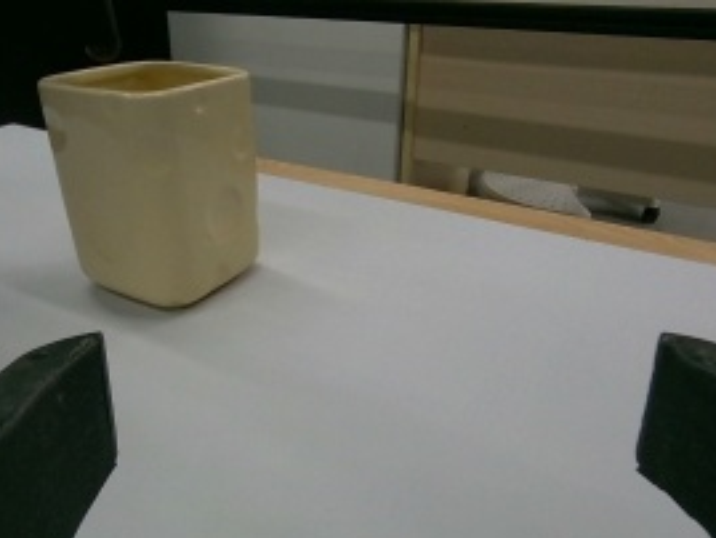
gripper aperture needed for the cup, in centimetres?
About 9.7 centimeters, judging by the image.
